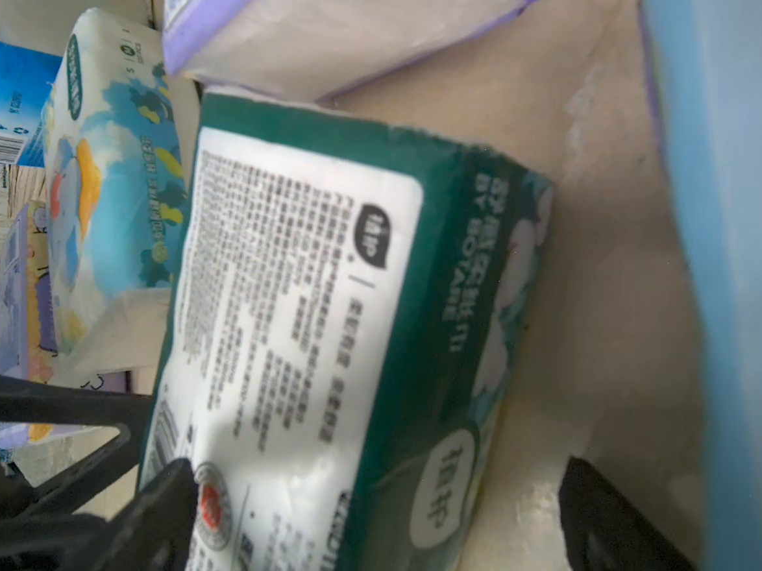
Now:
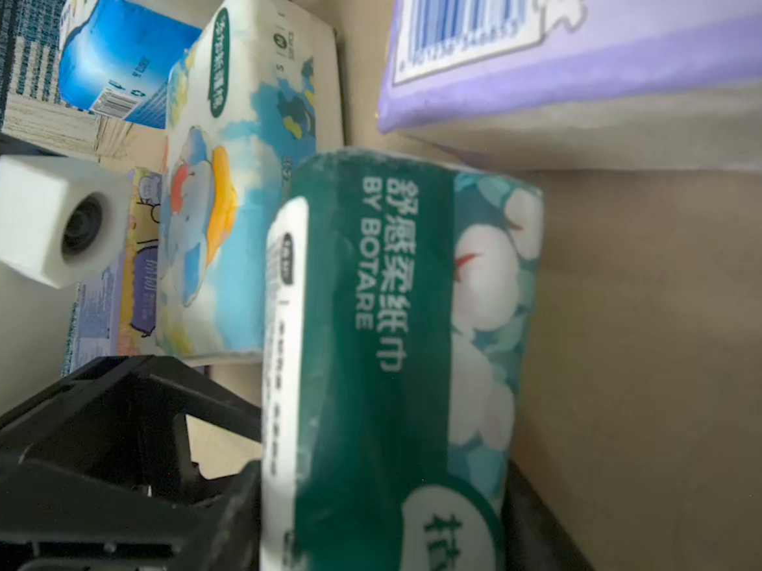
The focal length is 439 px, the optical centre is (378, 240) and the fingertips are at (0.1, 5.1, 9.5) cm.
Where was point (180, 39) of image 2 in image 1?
[44, 69]
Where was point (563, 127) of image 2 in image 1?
[270, 26]
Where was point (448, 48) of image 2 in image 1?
out of view
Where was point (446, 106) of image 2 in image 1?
[195, 33]
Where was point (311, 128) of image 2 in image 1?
[168, 115]
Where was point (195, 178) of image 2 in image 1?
[66, 178]
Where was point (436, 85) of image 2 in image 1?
[184, 19]
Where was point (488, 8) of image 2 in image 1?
out of view
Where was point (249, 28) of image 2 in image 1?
[94, 42]
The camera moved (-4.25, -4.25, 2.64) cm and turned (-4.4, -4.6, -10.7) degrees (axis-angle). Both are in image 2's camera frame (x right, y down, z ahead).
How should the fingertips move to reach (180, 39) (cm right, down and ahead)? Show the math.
Same point in image 1: (44, 69)
Lens distortion: small
Without the rotation = (44, 69) rotated by (4.4, 4.6, 10.7) degrees = (124, -16)
Disparity in x = 124 − 180 = -56 px
Pixels from centre = 124 − 378 = -254 px
Depth = (focal length × move right − pixels from centre × move ahead) / disparity = (439 × (-4.25) − (-254) × 2.64) / (-56) = (-1865.75 − (-670.56)) / (-56) = -1195.19 / (-56) = 21.3 cm
Right of the camera ≈ -9.7 cm
Down from the camera ≈ -9.2 cm
Offset = (right, down, depth) − fingertips = (-9.7, -9.2, 21.3) − (0.1, 5.1, 9.5) = (-9.8, -14.3, 11.8) cm
Between the fingers? no
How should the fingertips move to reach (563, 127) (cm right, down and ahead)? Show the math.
Same point in image 1: (270, 26)
Lens distortion: small
Without the rotation = (270, 26) rotated by (4.4, 4.6, 10.7) degrees = (348, -28)
Disparity in x = 348 − 563 = -215 px
Pixels from centre = 348 − 378 = -30 px
Depth = (focal length × move right − pixels from centre × move ahead) / disparity = (439 × (-4.25) − (-30) × 2.64) / (-215) = (-1865.75 − (-79.2)) / (-215) = -1786.55 / (-215) = 8.3 cm
Right of the camera = (x − centre x) × depth / focal length = (563 − 378) × 8.3 / 439 = 3.5 cm
Down from the camera = (y − centre y) × depth / focal length = (127 − 240) × 8.3 / 439 = -2.1 cm
Offset = (right, down, depth) − fingertips = (3.5, -2.1, 8.3) − (0.1, 5.1, 9.5) = (3.4, -7.2, -1.2) cm
Between the fingers? no
